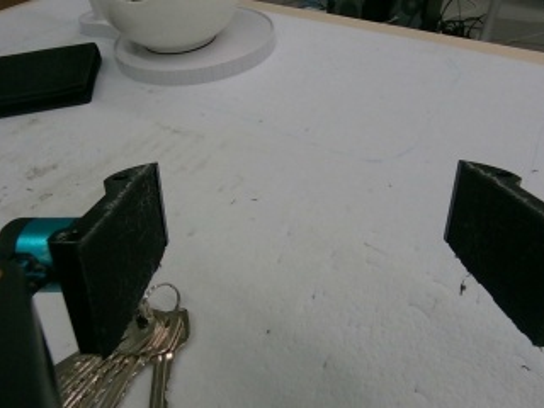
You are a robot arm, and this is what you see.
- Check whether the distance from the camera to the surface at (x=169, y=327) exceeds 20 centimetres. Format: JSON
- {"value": false}
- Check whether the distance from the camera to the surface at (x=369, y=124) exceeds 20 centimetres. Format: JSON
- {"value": true}
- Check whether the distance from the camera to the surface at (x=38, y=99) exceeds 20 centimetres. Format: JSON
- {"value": true}
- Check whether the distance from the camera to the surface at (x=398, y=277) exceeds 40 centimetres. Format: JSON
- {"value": false}
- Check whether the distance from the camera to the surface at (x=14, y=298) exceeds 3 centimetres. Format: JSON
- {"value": true}
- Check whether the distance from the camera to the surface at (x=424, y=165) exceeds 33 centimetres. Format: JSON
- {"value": false}
